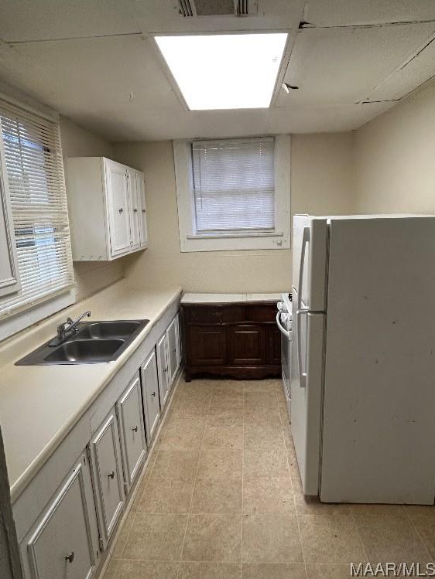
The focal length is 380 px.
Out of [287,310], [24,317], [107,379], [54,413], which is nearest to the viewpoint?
[54,413]

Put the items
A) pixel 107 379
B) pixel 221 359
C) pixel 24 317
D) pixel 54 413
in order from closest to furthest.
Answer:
pixel 54 413 < pixel 107 379 < pixel 24 317 < pixel 221 359

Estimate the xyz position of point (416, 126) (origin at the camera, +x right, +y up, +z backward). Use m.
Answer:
(1.34, 1.10, -2.54)

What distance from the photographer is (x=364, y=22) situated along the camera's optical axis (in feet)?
5.14

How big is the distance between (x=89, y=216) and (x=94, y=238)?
168 mm

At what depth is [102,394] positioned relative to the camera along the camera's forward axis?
5.99 feet

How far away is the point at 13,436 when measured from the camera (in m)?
1.36

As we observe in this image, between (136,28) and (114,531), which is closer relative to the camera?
(136,28)

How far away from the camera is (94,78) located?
205 cm

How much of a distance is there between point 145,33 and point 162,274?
2.70 metres

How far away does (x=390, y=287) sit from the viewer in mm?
1961

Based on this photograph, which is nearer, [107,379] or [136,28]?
[136,28]

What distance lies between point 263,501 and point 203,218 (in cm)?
274

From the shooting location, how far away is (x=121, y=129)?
129 inches

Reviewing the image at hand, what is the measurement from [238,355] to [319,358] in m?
1.76

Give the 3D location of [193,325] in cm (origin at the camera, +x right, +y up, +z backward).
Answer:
(-24, -36, -375)

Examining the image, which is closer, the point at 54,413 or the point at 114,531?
the point at 54,413

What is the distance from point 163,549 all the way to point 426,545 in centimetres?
134

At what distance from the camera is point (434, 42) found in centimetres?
180

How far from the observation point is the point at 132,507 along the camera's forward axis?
7.29 ft

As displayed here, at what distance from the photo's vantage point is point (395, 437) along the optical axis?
2112mm

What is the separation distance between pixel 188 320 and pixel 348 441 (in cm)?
200

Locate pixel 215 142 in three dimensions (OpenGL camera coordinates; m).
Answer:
(-0.02, 1.50, -3.83)
